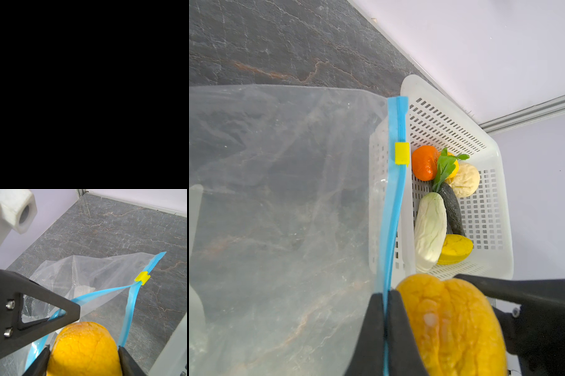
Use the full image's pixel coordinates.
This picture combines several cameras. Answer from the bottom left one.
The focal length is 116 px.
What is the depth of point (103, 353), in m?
0.08
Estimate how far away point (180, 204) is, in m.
0.34
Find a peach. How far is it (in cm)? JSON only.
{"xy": [84, 368], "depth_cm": 7.3}
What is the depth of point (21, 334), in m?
0.10
